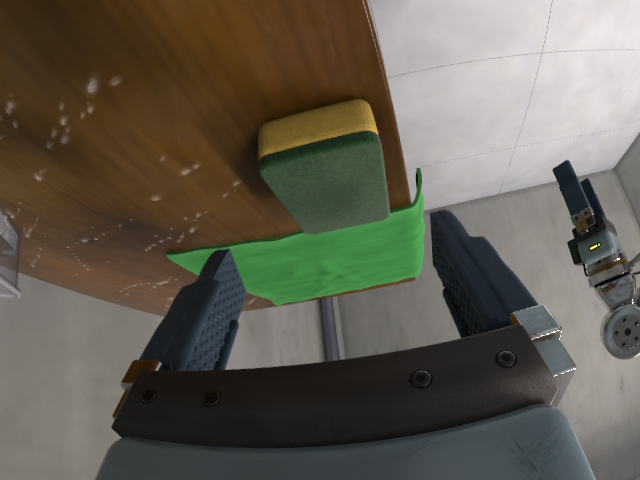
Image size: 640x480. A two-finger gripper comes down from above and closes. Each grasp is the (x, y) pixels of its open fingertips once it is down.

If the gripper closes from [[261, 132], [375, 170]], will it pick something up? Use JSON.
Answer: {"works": false, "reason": "finger_hits_object"}

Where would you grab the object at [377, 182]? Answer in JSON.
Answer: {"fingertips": [[255, 161], [392, 123]]}

